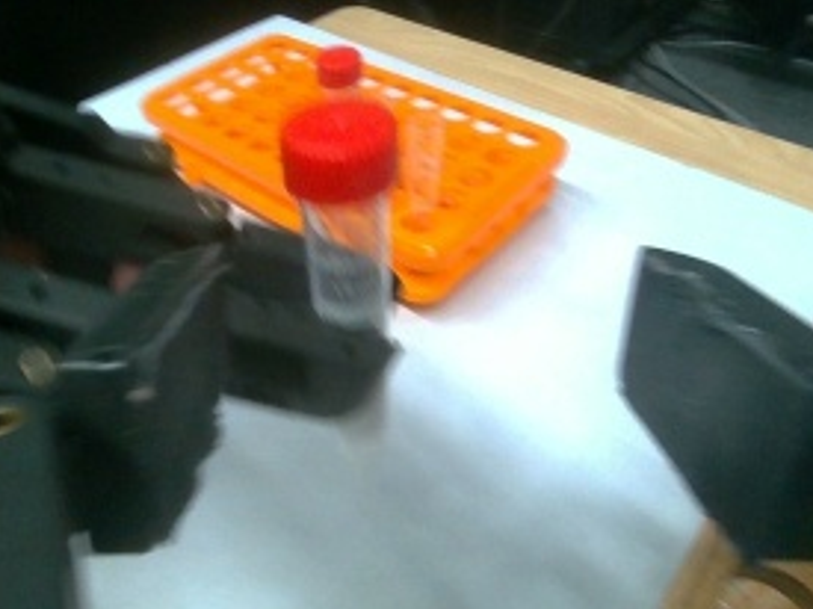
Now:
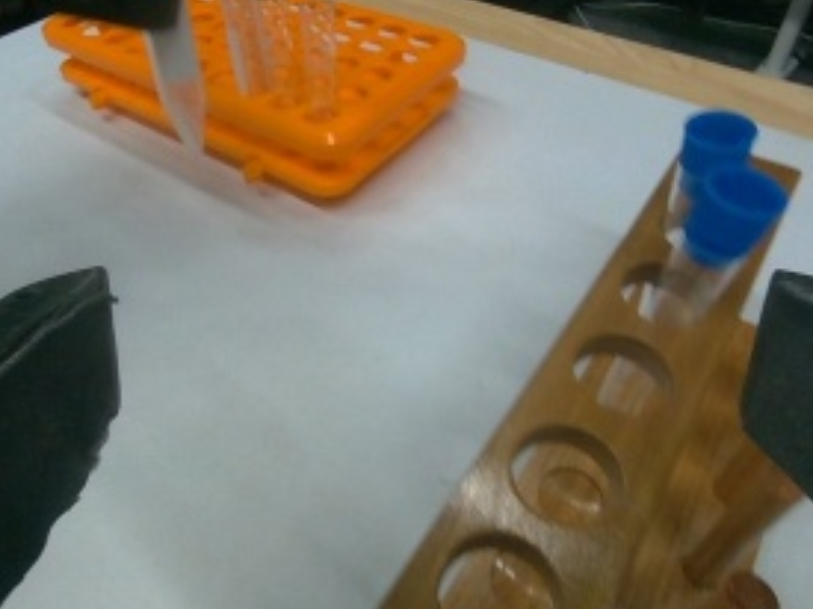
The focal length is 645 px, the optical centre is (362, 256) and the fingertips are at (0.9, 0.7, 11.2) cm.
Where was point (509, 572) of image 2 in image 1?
out of view
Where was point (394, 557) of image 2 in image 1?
out of view
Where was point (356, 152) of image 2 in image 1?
[454, 259]
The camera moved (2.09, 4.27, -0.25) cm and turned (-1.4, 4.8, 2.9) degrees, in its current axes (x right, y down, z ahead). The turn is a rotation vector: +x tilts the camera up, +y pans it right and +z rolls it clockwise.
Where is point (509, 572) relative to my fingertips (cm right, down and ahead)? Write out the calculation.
Same point in image 1: out of view, so can't triangulate
Estimated depth: about 12.4 cm
Right of the camera = (x - centre x) * depth / focal length = (509 - 362) * 12.4 / 645 = 2.8 cm
Down from the camera = (y - centre y) * depth / focal length = (572 - 256) * 12.4 / 645 = 6.1 cm
From the fingertips = (right, down, depth) - fingertips = (2.8, 6.1, 12.4) - (0.9, 0.7, 11.2) = (1.9, 5.4, 1.2) cm
Between the fingers? no
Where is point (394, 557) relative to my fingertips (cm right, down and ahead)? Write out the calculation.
Same point in image 1: out of view, so can't triangulate
Estimated depth: about 20.6 cm
Right of the camera = (x - centre x) * depth / focal length = (394 - 362) * 20.6 / 645 = 1.0 cm
Down from the camera = (y - centre y) * depth / focal length = (557 - 256) * 20.6 / 645 = 9.6 cm
From the fingertips = (right, down, depth) - fingertips = (1.0, 9.6, 20.6) - (0.9, 0.7, 11.2) = (0.1, 8.9, 9.4) cm
Between the fingers? no
